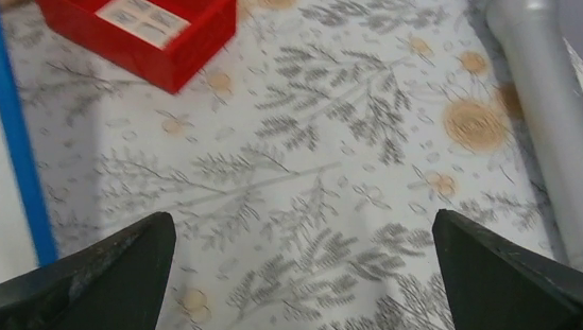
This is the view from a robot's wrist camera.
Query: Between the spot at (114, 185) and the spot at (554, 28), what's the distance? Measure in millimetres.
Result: A straight line from the spot at (114, 185) to the spot at (554, 28) would be 276 mm long.
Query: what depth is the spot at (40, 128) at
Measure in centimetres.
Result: In this image, the depth of the spot at (40, 128) is roughly 24.4 cm.
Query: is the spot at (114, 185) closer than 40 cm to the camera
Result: Yes.
